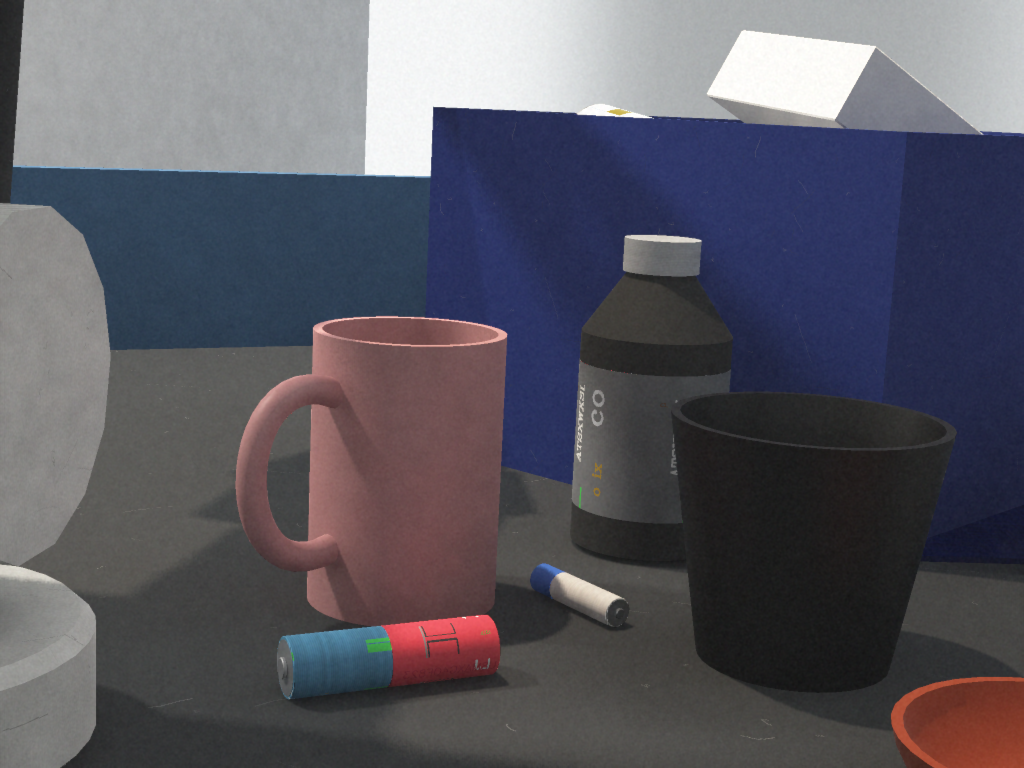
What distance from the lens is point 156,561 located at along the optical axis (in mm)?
568

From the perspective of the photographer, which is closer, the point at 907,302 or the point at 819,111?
the point at 907,302

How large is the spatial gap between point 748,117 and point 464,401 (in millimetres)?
359

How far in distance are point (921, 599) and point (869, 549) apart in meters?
0.124

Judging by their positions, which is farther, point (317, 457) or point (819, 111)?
point (819, 111)

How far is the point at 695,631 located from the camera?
49.6 centimetres

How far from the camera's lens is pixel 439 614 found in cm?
51.1

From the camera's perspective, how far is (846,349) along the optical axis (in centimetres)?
60.4

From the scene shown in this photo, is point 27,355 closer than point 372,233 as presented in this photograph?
Yes

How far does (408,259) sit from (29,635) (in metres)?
0.746

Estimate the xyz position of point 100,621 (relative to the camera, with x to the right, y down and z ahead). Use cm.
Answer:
(-13.5, 7.8, 50.2)

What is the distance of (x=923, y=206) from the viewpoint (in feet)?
1.949

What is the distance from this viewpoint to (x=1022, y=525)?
0.669 metres

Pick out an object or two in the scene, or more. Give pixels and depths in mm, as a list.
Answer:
- bottle (635,394): 580 mm
- mug (389,469): 499 mm

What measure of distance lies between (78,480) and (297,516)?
0.772 ft

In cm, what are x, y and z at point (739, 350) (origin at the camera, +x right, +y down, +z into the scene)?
(9.5, -1.4, 63.9)

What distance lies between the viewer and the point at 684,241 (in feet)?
1.933

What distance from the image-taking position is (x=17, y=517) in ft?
1.222
